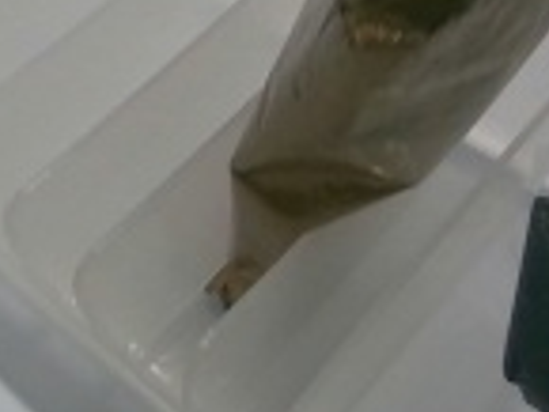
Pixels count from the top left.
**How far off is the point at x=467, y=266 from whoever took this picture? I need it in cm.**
24.1 cm

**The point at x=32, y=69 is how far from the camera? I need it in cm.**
19.7 cm

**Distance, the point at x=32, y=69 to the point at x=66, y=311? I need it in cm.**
6.1 cm

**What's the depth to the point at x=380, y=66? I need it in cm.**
11.5 cm

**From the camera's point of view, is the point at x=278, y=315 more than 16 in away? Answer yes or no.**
no

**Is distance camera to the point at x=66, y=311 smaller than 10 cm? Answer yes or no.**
no

